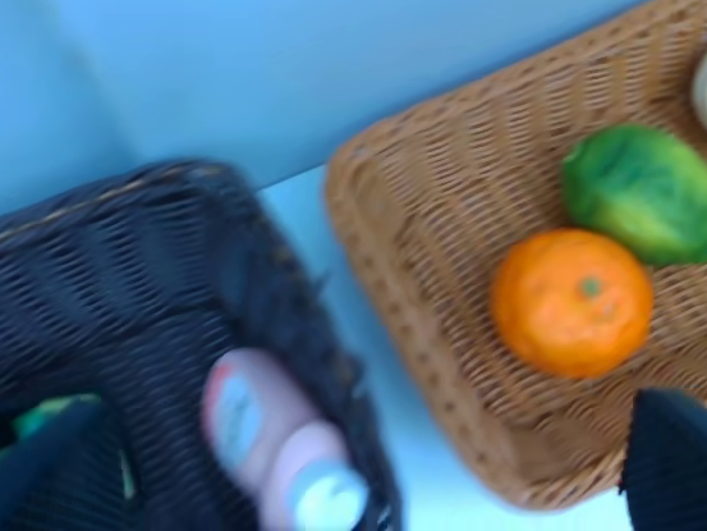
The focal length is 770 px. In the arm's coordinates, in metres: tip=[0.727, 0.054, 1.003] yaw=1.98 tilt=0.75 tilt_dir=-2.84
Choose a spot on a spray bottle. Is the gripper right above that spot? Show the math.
Spray bottle: pixel (276, 442)
Spot straight below the gripper: (320, 467)
Offset right in the image ≈ -0.016 m
Offset up in the image ≈ 0.010 m
Image right, in the arm's axes = (cos(yaw), sin(yaw)) = (cos(1.98), sin(1.98)) = (-0.398, 0.917)
Image up, in the arm's axes = (-sin(yaw), cos(yaw)) = (-0.917, -0.398)
Move = offset right * image right + offset up * image up = -0.016 * (-0.398, 0.917) + 0.010 * (-0.917, -0.398) = (-0.003, -0.019) m
New position = tip + move = (0.727, 0.054) + (-0.003, -0.019) = (0.724, 0.035) m
Distance to move = sqrt((-0.003)^2 + (-0.019)^2) = 0.019 m
Lined up (within 0.02 m)? 0.019 < 0.02, so yes
